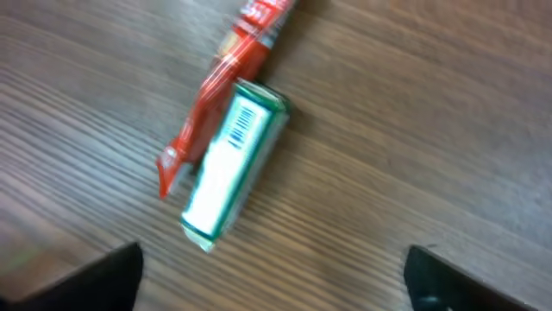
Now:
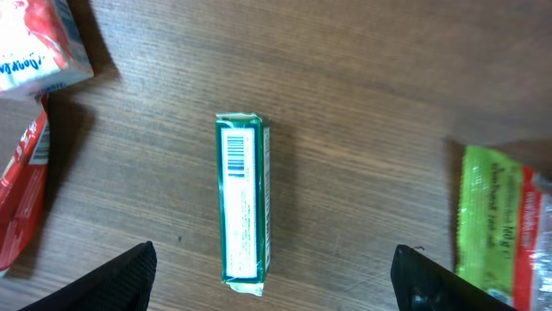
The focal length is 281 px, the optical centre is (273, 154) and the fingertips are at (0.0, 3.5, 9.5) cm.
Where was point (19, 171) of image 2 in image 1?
[250, 48]
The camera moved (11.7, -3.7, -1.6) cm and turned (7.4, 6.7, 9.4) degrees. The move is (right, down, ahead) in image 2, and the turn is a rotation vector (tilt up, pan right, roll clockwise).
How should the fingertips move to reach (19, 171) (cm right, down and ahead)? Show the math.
Same point in image 1: (250, 48)
Lens distortion: small
With the camera's turn undone = (250, 48) rotated by (-7.4, -6.7, -9.4) degrees = (204, 94)
Parallax in x = 204 - 19 = 185 px
Pixels from centre = 204 - 273 = -69 px
Depth = (focal length * move right - pixels from centre * move ahead) / parallax = (281 * 11.7 - (-69) * (-1.6)) / 185 = (3287.7 - 110.4) / 185 = 3177.3 / 185 = 17.2 cm
Right of the camera ~ -15.8 cm
Down from the camera ~ 1.0 cm
Offset = (right, down, depth) - fingertips = (-15.8, 1.0, 17.2) - (0.0, 3.5, 9.5) = (-15.8, -2.5, 7.7) cm
Between the fingers? no
